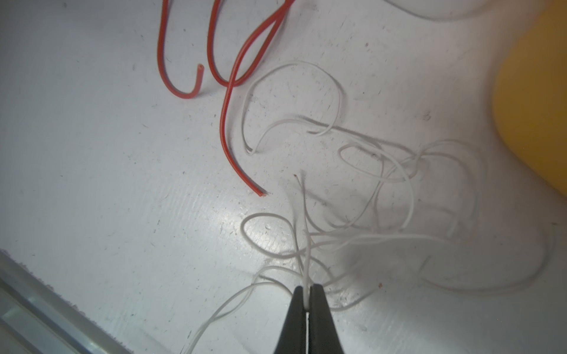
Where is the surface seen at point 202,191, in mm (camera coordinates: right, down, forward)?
(-75, 6, 152)

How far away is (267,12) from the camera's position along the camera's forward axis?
0.141m

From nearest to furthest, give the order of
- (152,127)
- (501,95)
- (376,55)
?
(501,95), (376,55), (152,127)

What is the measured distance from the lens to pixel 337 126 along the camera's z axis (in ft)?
0.439

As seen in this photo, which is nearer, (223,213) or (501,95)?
(501,95)

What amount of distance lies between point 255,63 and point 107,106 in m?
0.139

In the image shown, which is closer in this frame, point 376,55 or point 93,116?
point 376,55

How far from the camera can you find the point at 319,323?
66 mm

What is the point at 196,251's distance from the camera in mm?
151

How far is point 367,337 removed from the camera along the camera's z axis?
0.124 meters

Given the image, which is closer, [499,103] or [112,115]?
[499,103]

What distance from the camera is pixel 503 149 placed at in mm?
115

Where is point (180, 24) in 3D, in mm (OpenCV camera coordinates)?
(-95, -118, 158)

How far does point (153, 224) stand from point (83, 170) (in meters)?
0.085

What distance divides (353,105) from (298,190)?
65mm

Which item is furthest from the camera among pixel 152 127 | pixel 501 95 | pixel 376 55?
pixel 152 127

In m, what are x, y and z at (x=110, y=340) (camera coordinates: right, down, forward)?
(-0.155, 0.119, 0.161)

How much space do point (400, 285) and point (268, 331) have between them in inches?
3.64

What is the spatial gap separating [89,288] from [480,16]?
1.123 feet

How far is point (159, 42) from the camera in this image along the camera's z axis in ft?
0.512

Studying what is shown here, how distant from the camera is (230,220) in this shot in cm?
14.7

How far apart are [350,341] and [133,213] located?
188 mm

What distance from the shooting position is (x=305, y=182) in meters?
0.137
